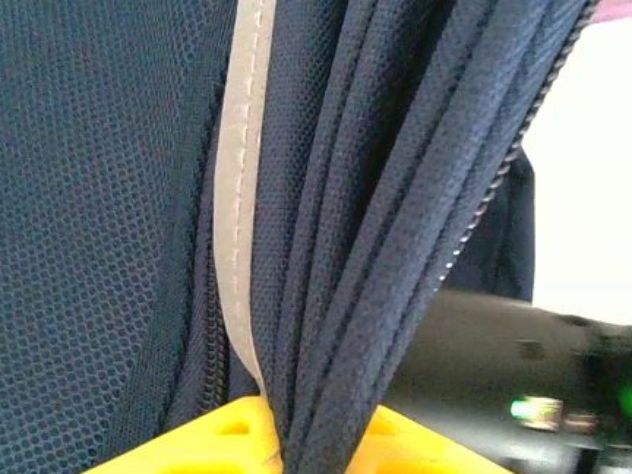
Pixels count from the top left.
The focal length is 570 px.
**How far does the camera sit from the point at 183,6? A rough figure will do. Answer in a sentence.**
Relative to the camera, the point at 183,6 sits at a depth of 7 inches.

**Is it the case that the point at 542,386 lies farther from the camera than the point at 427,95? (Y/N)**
Y

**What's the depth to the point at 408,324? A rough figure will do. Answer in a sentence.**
In camera coordinates, the point at 408,324 has a depth of 3 inches.

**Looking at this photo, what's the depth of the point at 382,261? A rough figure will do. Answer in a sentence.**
The distance between the lens and the point at 382,261 is 3 inches.

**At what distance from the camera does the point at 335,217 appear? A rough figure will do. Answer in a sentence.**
The distance from the camera to the point at 335,217 comes out to 3 inches.

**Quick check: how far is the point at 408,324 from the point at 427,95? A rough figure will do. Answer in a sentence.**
Going straight from the point at 408,324 to the point at 427,95 covers 1 inch.

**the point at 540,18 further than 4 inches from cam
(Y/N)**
N

